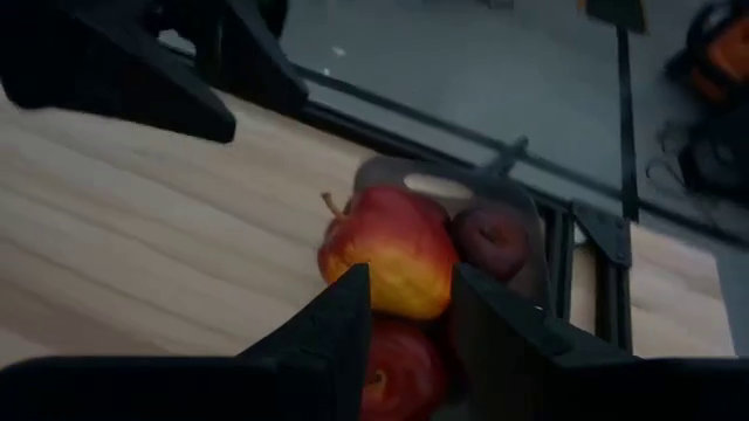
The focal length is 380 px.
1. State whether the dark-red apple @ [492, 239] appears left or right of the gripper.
right
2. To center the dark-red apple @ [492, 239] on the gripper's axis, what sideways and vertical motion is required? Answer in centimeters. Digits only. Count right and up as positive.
7.0, -5.8
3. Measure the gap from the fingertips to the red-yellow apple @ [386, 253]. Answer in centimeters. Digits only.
9.7
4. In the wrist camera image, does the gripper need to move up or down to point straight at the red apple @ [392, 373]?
down
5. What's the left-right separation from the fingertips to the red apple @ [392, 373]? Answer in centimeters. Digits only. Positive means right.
-0.3
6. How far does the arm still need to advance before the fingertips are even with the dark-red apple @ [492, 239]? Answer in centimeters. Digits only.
15.3
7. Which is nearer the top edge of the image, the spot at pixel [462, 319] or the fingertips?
the fingertips
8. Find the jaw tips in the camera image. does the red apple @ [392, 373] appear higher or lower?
lower
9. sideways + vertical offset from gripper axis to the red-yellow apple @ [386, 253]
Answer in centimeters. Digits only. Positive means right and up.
-0.7, -3.7
